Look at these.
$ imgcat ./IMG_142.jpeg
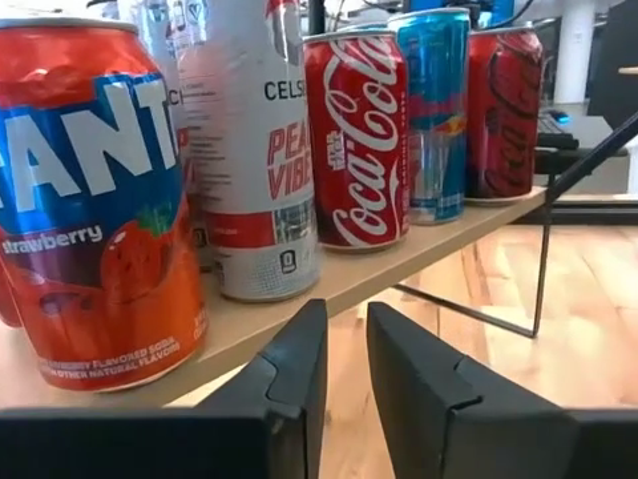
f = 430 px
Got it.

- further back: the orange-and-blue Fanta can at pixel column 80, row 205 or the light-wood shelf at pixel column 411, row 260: the light-wood shelf
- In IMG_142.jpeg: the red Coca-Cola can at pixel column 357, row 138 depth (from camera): 23 cm
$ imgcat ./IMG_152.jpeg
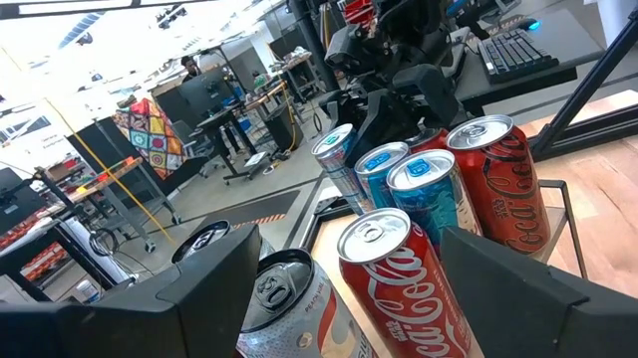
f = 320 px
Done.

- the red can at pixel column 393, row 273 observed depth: 20 cm
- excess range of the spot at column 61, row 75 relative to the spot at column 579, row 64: 340 cm
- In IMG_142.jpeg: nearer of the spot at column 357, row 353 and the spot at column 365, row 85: the spot at column 365, row 85
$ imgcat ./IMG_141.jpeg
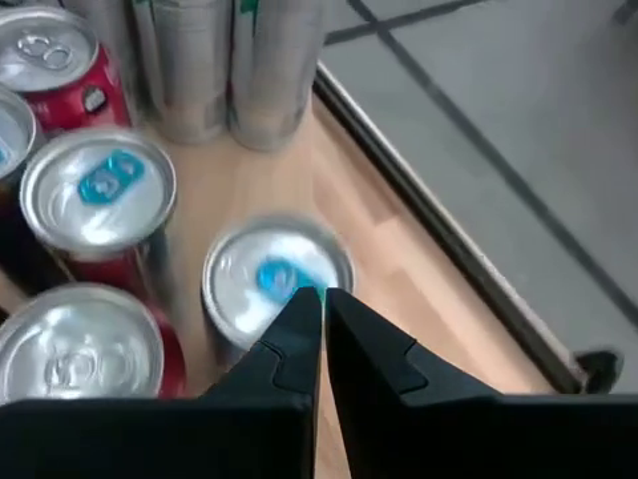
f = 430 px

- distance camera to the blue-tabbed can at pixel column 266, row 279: 16 cm
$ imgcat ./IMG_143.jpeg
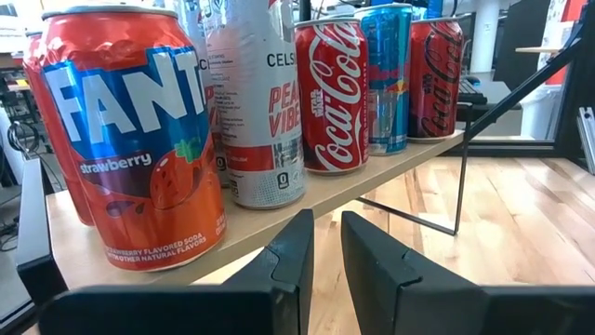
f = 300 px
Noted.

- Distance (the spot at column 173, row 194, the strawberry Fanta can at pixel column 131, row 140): 3 cm
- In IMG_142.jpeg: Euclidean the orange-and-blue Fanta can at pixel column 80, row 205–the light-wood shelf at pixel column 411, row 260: 18 cm
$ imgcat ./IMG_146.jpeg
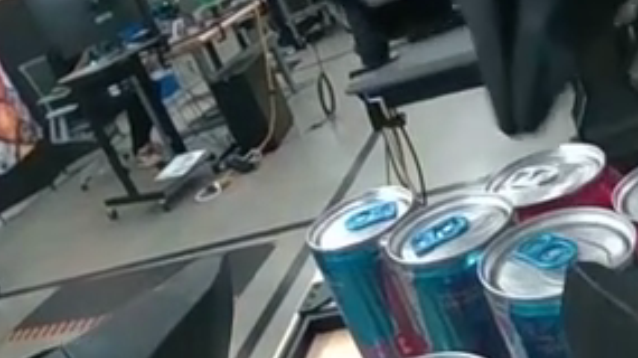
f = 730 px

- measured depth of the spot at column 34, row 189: 546 cm
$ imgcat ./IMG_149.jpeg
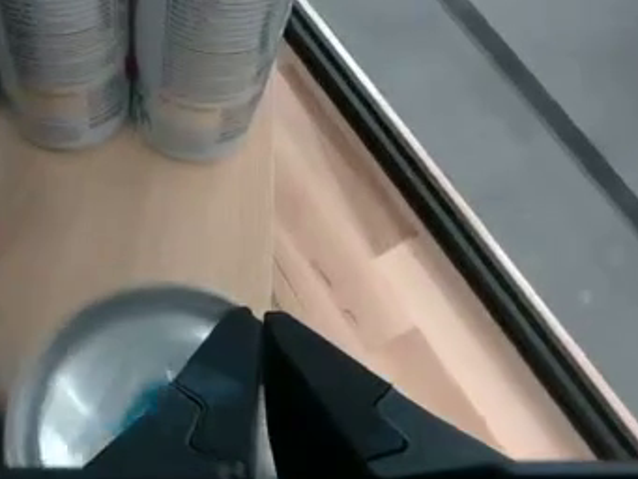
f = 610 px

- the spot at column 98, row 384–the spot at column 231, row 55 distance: 13 cm
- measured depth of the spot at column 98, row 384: 21 cm
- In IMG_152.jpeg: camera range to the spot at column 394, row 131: 32 cm
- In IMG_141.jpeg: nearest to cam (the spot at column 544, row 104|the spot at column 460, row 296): the spot at column 460, row 296
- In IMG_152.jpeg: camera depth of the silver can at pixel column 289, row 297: 15 cm
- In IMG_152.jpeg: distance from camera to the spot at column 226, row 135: 473 cm
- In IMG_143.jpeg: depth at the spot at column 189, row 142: 14 cm
